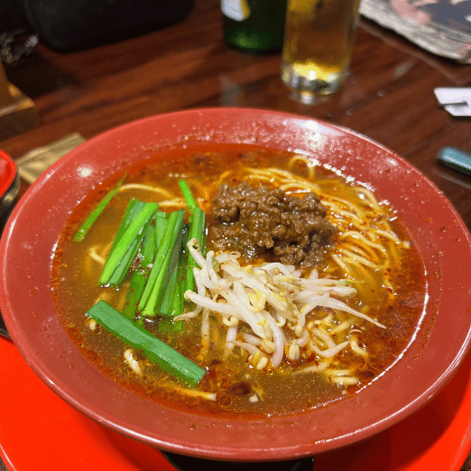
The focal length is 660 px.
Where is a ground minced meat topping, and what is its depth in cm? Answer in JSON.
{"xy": [271, 224], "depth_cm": 30.9}
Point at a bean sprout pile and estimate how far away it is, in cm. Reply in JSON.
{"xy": [271, 309], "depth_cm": 29.3}
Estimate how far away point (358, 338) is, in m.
0.28
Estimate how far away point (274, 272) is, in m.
0.30
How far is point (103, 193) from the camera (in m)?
0.33
